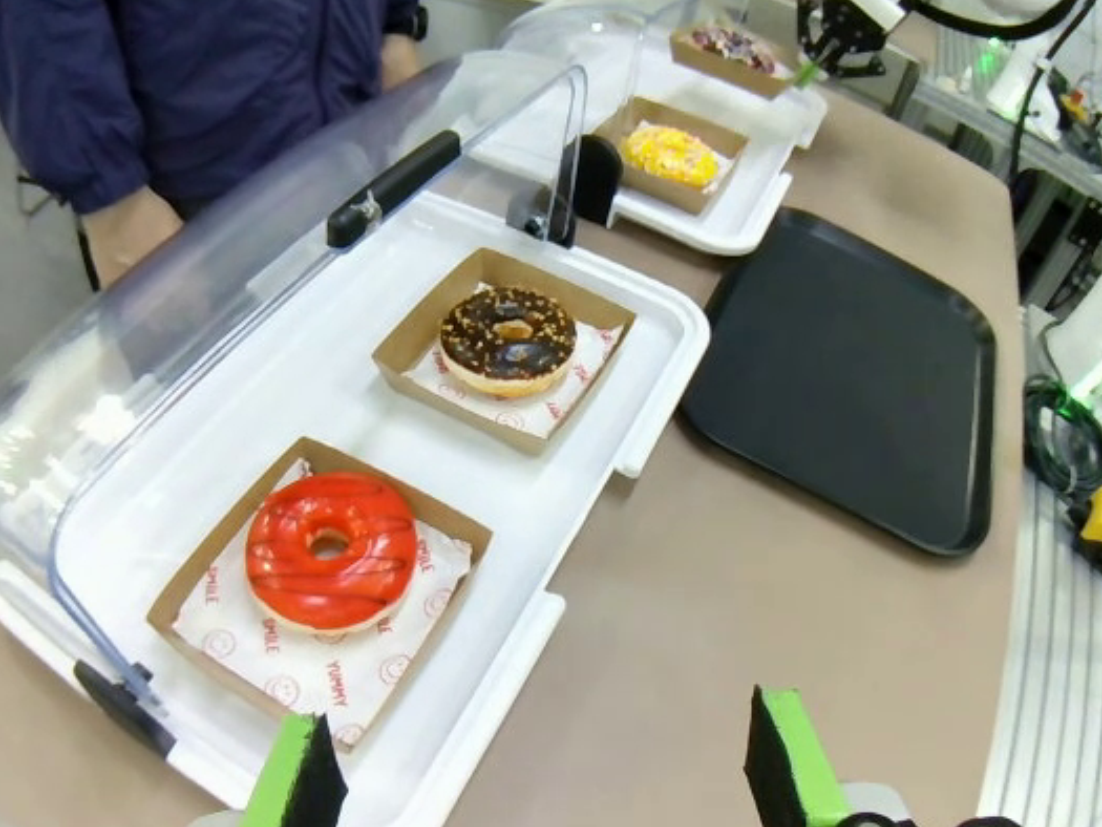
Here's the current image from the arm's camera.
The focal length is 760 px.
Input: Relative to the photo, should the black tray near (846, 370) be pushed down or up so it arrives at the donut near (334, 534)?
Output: down
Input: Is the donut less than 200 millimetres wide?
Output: yes
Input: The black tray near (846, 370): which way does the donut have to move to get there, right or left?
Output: right
